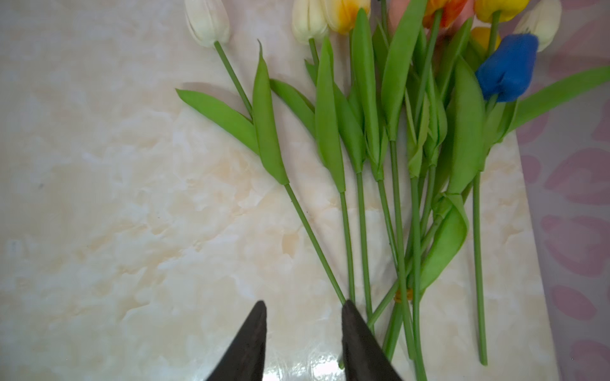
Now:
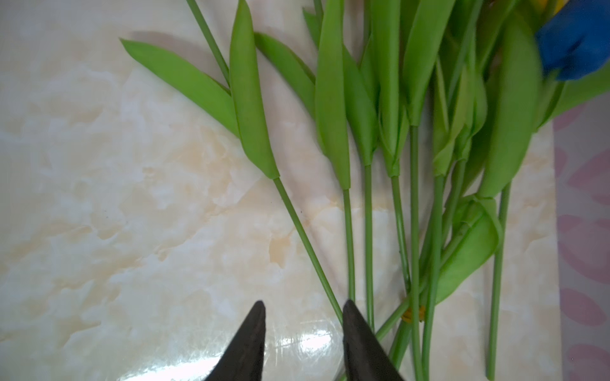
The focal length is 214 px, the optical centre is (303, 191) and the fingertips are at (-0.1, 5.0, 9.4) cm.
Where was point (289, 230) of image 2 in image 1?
[297, 226]
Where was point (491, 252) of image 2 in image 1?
[463, 239]
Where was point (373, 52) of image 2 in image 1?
[357, 87]
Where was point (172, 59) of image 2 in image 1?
[211, 101]
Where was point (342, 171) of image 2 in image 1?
[338, 178]
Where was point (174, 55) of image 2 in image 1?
[213, 98]
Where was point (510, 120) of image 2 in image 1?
[464, 133]
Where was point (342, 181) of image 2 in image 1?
[338, 185]
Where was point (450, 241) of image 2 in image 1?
[428, 230]
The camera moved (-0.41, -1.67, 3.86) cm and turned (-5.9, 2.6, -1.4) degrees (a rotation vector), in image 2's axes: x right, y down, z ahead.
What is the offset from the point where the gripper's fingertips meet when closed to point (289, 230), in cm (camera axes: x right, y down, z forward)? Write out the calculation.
In image 1: (297, 226)
Lens distortion: small
Corrected for the turn = (297, 226) rotated by (5.9, -2.6, 1.4) degrees = (287, 203)
Disparity in y = 203 − 230 = -27 px
Pixels from centre = 203 − 191 = 12 px
Depth = (focal length × move down − pixels from centre × move ahead) ÷ disparity = (214 × (-1.67) − 12 × 3.86) ÷ (-27) = (-357.38 − 46.32) ÷ (-27) = -403.7 ÷ (-27) = 15.0 cm
Right of the camera ≈ -1.0 cm
Down from the camera ≈ 2.5 cm
From the fingertips = (right, down, depth) − fingertips = (-1.0, 2.5, 15.0) − (-0.1, 5.0, 9.4) = (-0.9, -2.5, 5.6) cm
Between the fingers? no
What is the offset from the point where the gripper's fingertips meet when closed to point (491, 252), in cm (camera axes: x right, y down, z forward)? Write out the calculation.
In image 1: (463, 239)
Lens distortion: small
Corrected for the turn = (463, 239) rotated by (5.9, -2.6, 1.4) degrees = (445, 219)
Disparity in x = 445 − 491 = -46 px
Pixels from centre = 445 − 303 = 142 px
Depth = (focal length × move right − pixels from centre × move ahead) ÷ disparity = (214 × (-0.41) − 142 × 3.86) ÷ (-46) = (-87.74 − 548.12) ÷ (-46) = -635.86 ÷ (-46) = 13.8 cm
Right of the camera ≈ 12.2 cm
Down from the camera ≈ 3.7 cm
From the fingertips = (right, down, depth) − fingertips = (12.2, 3.7, 13.8) − (-0.1, 5.0, 9.4) = (12.3, -1.3, 4.4) cm
Between the fingers? no
